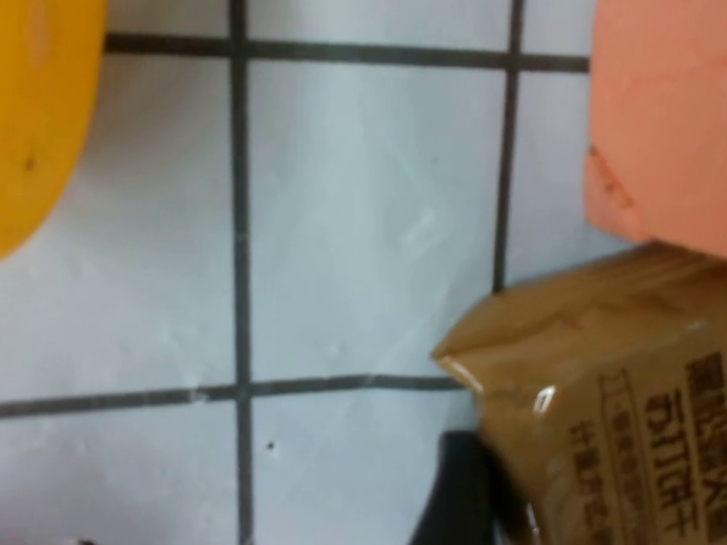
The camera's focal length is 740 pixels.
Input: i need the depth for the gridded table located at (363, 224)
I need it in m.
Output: About 0.112 m.
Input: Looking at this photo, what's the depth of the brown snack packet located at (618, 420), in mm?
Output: About 111 mm.
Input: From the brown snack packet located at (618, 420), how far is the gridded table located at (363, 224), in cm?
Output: About 4.8 cm.
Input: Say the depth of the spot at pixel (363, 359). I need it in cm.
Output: About 11.6 cm.
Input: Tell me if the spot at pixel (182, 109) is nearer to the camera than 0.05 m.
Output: Nope.
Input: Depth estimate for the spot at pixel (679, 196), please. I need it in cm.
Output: About 9.8 cm.
